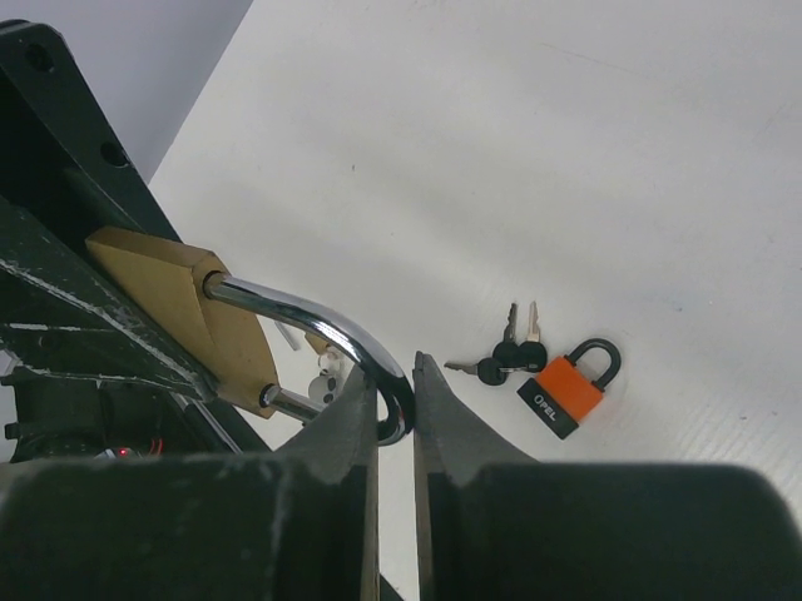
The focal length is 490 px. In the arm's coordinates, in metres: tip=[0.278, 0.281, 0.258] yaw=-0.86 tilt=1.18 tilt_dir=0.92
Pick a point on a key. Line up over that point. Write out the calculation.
Key: at (533, 356)
Spot straight below the gripper: (397, 364)
Gap right in the image ≈ -0.010 m (measured in the arm's xy plane; from this camera angle, the point appears right of the landing spot)
Gap up in the image ≈ 0.035 m
Image right, in the arm's axes = (cos(yaw), sin(yaw)) = (cos(-0.86), sin(-0.86)) = (0.652, -0.758)
Image up, in the arm's axes = (-sin(yaw), cos(yaw)) = (0.758, 0.652)
Move = gap right · image right + gap up · image up = -0.010 · (0.652, -0.758) + 0.035 · (0.758, 0.652) = (0.020, 0.030) m
Target = tip + move = (0.278, 0.281) + (0.020, 0.030) = (0.298, 0.311) m
Distance to move = √(0.020² + 0.030²) = 0.036 m
Lined up already (within 0.02 m)? 0.036 ≥ 0.02, so no
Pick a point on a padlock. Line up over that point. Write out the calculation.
Padlock: at (560, 395)
Spot straight below the gripper: (397, 364)
Gap right in the image ≈ 0.010 m
Gap up in the image ≈ 0.004 m
Image right, in the arm's axes = (cos(yaw), sin(yaw)) = (cos(-0.86), sin(-0.86)) = (0.652, -0.758)
Image up, in the arm's axes = (-sin(yaw), cos(yaw)) = (0.758, 0.652)
Move = gap right · image right + gap up · image up = 0.010 · (0.652, -0.758) + 0.004 · (0.758, 0.652) = (0.010, -0.005) m
Target = tip + move = (0.278, 0.281) + (0.010, -0.005) = (0.288, 0.276) m
Distance to move = √(0.010² + (-0.005)²) = 0.011 m
Lined up already (within 0.02 m)? 0.011 < 0.02, so yes
